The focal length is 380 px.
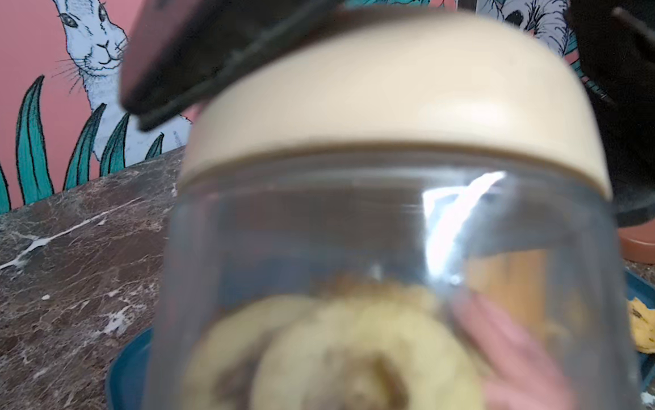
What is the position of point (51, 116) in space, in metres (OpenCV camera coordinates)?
(-0.328, -0.102, 0.526)

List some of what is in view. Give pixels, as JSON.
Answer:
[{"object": "cream lid", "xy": [398, 103]}]

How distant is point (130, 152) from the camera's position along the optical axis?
591 millimetres

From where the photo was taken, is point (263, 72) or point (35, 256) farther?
point (35, 256)

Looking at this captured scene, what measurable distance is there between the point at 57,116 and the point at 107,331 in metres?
0.301

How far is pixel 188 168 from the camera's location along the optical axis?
0.221ft

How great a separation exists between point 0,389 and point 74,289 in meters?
0.088

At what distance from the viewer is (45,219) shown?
0.488 m

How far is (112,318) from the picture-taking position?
1.206 feet

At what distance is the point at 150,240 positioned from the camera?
0.440 metres

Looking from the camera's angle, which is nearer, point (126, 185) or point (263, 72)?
point (263, 72)

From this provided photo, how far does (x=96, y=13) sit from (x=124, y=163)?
0.594 feet

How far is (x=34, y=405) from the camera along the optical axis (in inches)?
12.55

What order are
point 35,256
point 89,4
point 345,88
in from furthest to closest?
point 89,4 → point 35,256 → point 345,88

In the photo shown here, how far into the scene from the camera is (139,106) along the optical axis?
0.217ft

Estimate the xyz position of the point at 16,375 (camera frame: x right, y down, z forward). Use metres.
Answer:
(-0.234, 0.122, 0.341)

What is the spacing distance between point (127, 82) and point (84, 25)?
0.534m

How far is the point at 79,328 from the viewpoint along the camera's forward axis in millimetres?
366
